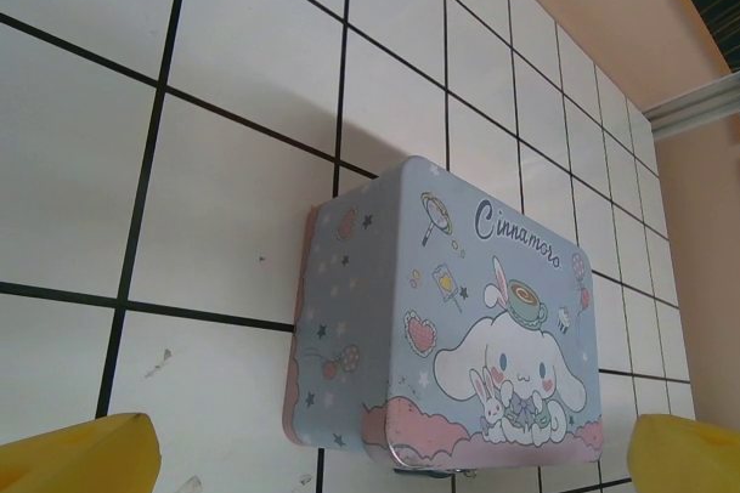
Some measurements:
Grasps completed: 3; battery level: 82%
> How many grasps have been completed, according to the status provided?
According to the status provided, 3 grasps have been completed.
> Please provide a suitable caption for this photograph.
A pastel Cinnamoroll-themed box rests on a white tiled surface.
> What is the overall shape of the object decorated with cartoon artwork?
A box with rounded corners
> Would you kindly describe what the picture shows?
The picture shows a light blue and pink box decorated with a white long-eared cartoon character, placed on white tiles with dark grout lines, with yellow gripper tips visible at the lower corners.
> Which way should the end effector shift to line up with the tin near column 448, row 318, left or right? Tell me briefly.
Right, judging by the image.
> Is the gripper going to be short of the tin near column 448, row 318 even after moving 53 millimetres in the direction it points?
Yes
